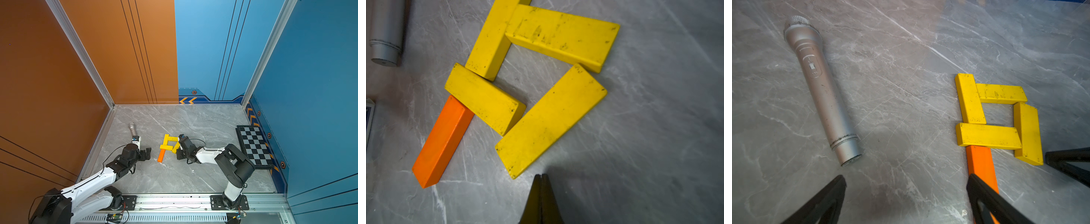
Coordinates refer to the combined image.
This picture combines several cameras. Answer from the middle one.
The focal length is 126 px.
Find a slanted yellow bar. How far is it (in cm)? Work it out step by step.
Location: (550, 120)
Endpoints: (504, 165), (593, 77)
Size in pixels = √((593 - 504)² + (165 - 77)²) = 125 px
Actual size ≈ 9.0 cm
Distance from the camera = focal length × actual size / size in pixels = 126 × 9.0 / 125 = 9.1 cm
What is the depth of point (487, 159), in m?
0.123
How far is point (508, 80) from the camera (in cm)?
12.6
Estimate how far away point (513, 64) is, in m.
0.127
